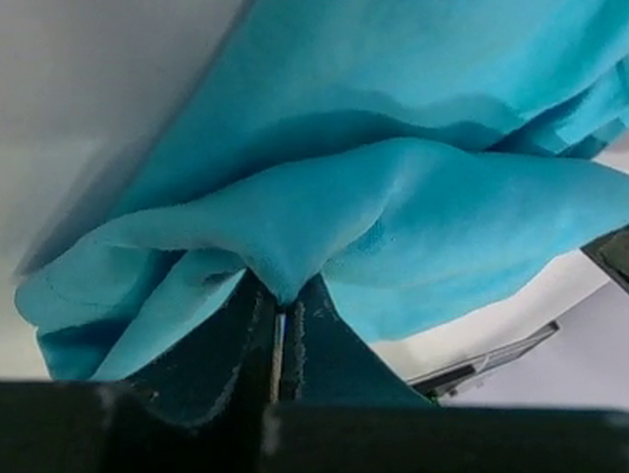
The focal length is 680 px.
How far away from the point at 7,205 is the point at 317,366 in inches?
3.38

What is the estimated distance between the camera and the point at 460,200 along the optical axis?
174 millimetres

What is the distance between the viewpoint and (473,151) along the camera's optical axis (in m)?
0.194

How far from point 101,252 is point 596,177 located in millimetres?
151

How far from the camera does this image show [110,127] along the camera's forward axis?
0.437 ft

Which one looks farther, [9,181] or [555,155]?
[555,155]

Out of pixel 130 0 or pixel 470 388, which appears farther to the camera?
pixel 470 388

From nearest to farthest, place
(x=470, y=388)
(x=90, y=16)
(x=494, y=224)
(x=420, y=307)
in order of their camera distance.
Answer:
(x=90, y=16) → (x=494, y=224) → (x=420, y=307) → (x=470, y=388)

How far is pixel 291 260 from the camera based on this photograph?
0.421 feet

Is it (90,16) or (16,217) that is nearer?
(90,16)

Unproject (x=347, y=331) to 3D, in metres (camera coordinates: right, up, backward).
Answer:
(0.005, -0.014, -0.100)

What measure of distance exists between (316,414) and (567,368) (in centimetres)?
92.2

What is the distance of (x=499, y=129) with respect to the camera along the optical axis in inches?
7.39

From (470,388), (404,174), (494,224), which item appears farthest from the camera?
(470,388)

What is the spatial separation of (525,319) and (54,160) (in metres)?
0.604

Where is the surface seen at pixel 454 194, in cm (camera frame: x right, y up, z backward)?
(3.6, 1.1, -17.3)

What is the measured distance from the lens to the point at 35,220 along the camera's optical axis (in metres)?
0.149

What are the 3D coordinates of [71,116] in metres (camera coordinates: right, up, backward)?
(-0.046, 0.023, -0.126)

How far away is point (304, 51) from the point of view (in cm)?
12.6

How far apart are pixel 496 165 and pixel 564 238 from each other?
39 mm

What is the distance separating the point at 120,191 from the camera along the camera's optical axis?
154 millimetres

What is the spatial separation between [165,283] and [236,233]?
0.033 meters

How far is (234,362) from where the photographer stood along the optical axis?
87mm
